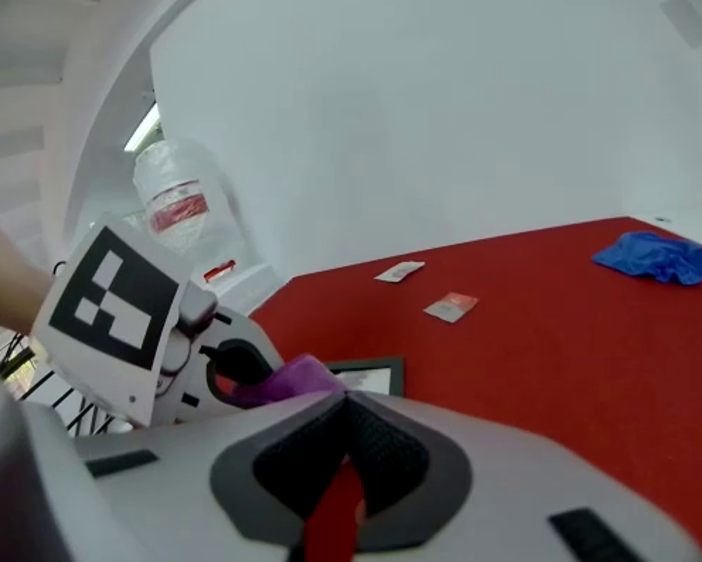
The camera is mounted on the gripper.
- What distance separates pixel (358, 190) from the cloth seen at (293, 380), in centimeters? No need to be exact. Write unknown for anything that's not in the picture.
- 57 centimeters
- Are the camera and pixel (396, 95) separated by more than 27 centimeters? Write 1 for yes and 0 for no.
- 1
